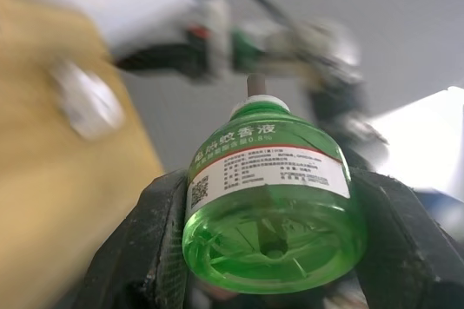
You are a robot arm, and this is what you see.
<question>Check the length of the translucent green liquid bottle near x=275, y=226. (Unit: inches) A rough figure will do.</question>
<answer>2 in.</answer>
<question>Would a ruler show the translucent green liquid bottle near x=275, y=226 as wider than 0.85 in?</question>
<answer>Yes.</answer>
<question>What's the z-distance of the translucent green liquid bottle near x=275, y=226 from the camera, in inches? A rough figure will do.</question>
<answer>3 in.</answer>
